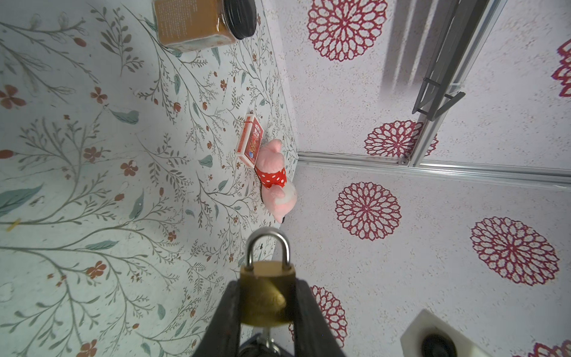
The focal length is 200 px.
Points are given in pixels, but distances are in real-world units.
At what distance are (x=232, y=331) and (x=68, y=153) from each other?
0.20m

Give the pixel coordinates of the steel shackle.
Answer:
[268,237]

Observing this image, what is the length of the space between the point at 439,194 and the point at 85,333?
0.88 metres

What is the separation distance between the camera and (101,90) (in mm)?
168

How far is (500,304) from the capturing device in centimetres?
55.6

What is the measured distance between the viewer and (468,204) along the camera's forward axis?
0.68 m

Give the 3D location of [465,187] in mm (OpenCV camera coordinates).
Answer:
(575, 25, 712)

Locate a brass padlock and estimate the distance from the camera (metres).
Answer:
[266, 275], 0.086 metres

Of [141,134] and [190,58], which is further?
[190,58]

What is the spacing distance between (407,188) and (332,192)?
0.25 meters

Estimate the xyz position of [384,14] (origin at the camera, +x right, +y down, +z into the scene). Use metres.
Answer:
(0.210, -0.329, 0.454)

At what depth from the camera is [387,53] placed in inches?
20.21

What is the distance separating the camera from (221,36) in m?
0.20

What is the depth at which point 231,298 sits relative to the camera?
7.7cm

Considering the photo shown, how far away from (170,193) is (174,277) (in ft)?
0.38

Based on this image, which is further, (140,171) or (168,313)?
(168,313)

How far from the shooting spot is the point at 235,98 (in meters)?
0.37

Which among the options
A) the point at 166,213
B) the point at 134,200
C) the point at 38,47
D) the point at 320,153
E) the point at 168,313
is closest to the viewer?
the point at 38,47

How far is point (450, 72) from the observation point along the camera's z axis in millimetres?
394
